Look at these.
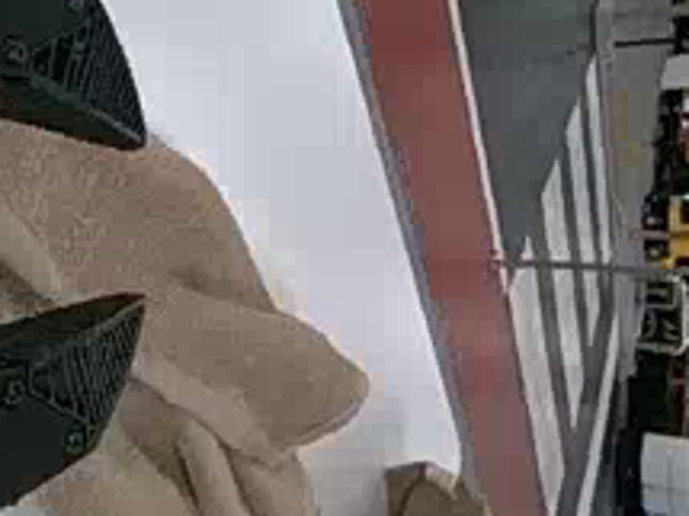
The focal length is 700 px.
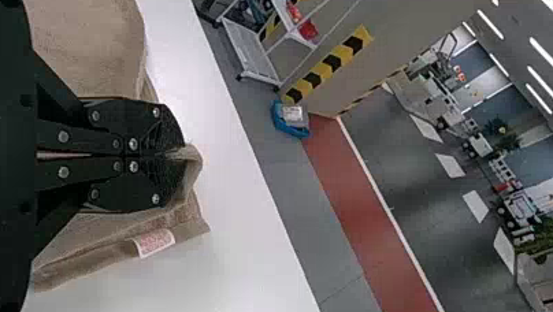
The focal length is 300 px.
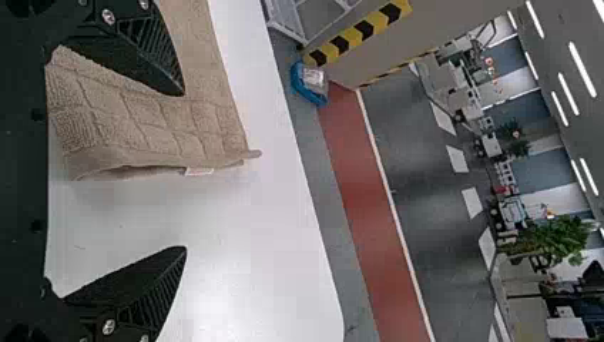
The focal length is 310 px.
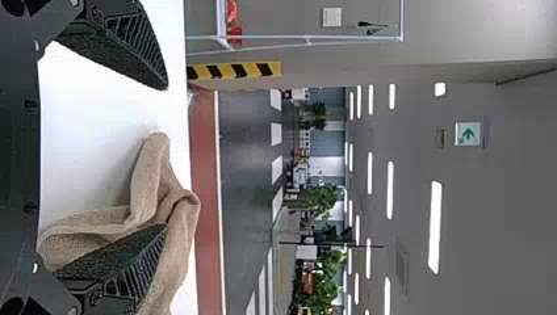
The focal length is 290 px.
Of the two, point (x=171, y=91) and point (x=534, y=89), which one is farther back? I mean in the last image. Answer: point (x=534, y=89)
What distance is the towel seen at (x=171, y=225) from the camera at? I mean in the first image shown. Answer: 0.33m
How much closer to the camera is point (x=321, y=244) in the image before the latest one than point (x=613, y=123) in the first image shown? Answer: 6.46m
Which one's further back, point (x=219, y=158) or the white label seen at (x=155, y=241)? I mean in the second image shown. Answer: point (x=219, y=158)
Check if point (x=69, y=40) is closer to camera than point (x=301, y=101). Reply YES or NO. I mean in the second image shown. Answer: YES
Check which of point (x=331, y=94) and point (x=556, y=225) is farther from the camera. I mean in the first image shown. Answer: point (x=556, y=225)
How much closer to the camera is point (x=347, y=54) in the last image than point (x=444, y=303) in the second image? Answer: 0.55m
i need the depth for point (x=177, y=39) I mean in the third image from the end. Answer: 0.40m
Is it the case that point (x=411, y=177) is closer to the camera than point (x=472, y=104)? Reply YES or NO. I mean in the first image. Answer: YES
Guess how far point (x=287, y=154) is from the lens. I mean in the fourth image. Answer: 9.79m
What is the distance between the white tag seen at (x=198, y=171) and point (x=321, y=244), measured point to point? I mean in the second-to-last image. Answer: 0.18m
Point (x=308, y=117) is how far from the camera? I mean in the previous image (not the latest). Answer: 2.10m
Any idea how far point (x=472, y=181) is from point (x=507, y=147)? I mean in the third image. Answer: 6.76m
